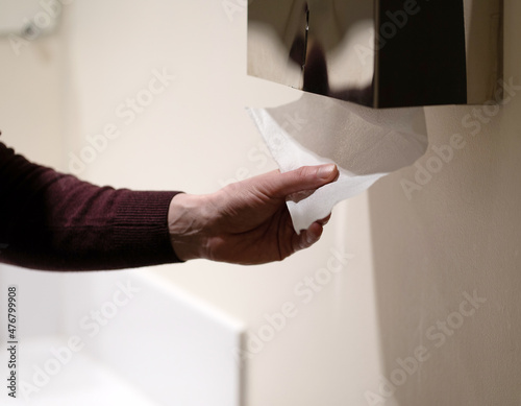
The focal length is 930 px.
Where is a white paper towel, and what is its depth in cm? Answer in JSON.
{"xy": [340, 145], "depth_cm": 90.6}
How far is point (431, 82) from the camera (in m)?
0.835
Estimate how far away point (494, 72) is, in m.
0.901
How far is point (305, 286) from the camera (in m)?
1.233
